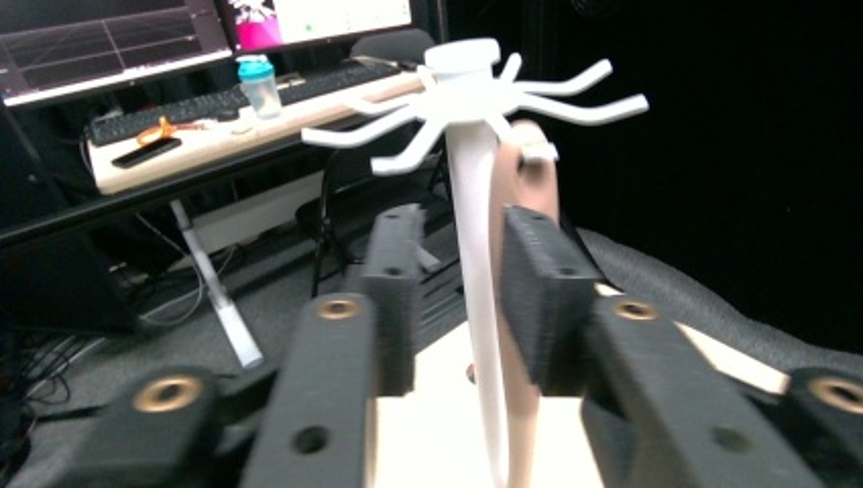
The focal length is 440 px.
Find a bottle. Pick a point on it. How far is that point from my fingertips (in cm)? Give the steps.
Where the fingertips would meet: at (470, 252), depth: about 11.2 cm
Bottle: at (255, 72), depth: about 116.4 cm
Forward = object depth - fingertip depth = 116.4 - 11.2 = 105.2 cm
Right of the fingertips: about -47.5 cm
Down from the fingertips: about -45.8 cm
Straight-line distance = sqrt(forward^2 + right^2 + down^2) = sqrt(105.2^2 + (-47.5)^2 + (-45.8)^2) = 124.2 cm
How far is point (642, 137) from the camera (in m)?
1.30
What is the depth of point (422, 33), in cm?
179.7
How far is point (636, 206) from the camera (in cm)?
141.9
